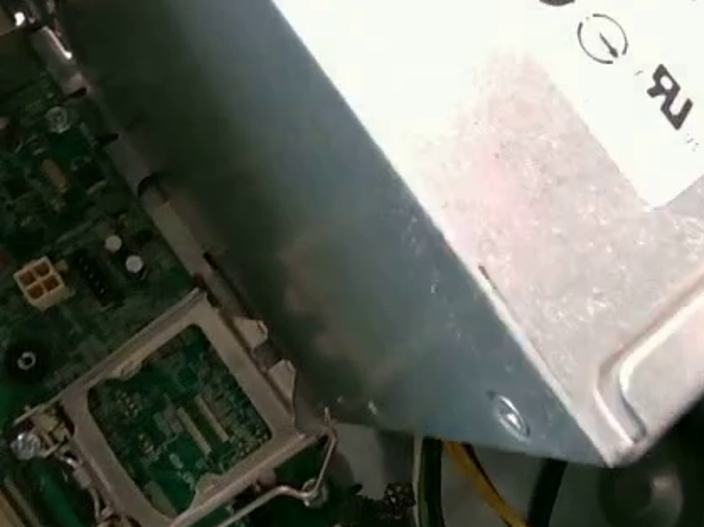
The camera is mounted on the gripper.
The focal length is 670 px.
What's the distance to point (654,42) from the camera position? No need to be exact.
Answer: 3 in
Ranking the power supply at pixel (472,186) and point (319,258) by distance from the camera, which comes out farther?
Answer: point (319,258)
Can you tell if point (132,495) is more than 10 in away from the camera?
Answer: no
Estimate the distance that separates point (21,147) and the socket at pixel (177,428). No need to be exact.
Answer: 4 in
